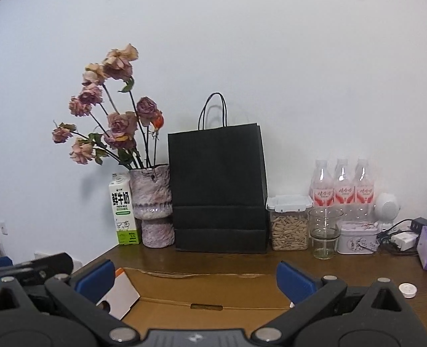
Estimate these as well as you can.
Input: How do the seed jar located at (288, 224) and the open cardboard box located at (206, 291) compare, which is closer to the camera?
Output: The open cardboard box
Input: How do the surface at (96, 15) and the surface at (380, 206) compare, which is closer to the camera?
Output: The surface at (380, 206)
Input: The surface at (122, 116) is how far from the camera? Give it in metres. Roughly is fine.
Output: Approximately 0.60 m
Input: Based on this photo, what's the distance between the surface at (96, 15) and the open cardboard box located at (206, 291)? Give it in metres. Roughly is fine.
Output: Approximately 1.10 m
Input: what depth is the surface at (240, 207) at
Give it in metres. Roughly is fine.
Output: Approximately 0.63 m
Input: what is distance of the surface at (335, 166) to the camera
Give it in metres. Roughly is fine.
Output: Approximately 0.66 m
Input: In this picture, how far from the camera is the surface at (291, 11)? Give it in metres. Roughly is fine.
Output: Approximately 0.63 m
